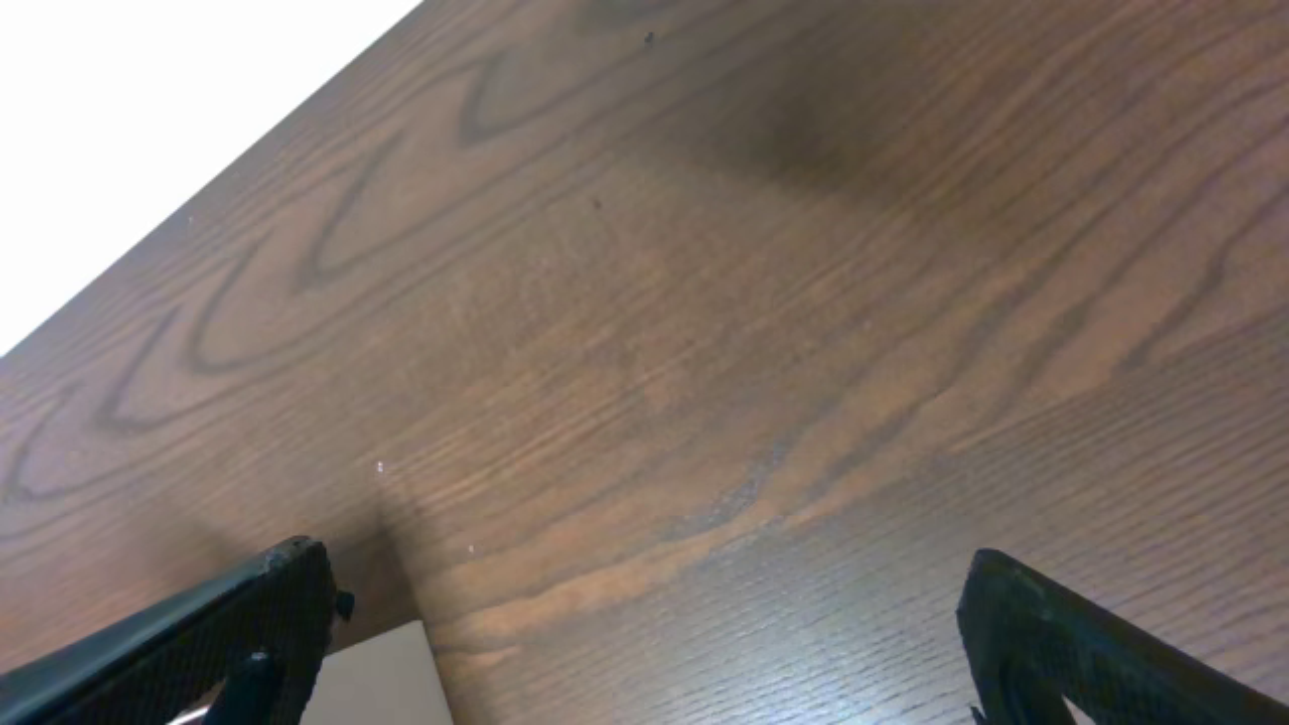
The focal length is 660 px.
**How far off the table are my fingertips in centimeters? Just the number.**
19.4

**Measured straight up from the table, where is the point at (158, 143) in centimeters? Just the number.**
4.3

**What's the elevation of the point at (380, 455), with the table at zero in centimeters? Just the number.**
0.0

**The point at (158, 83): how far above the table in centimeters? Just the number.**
6.7

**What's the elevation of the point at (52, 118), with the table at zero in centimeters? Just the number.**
9.0

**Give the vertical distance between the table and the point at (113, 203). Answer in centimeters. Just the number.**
3.3

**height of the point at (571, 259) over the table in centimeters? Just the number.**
0.0

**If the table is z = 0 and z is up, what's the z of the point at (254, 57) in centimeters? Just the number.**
4.2

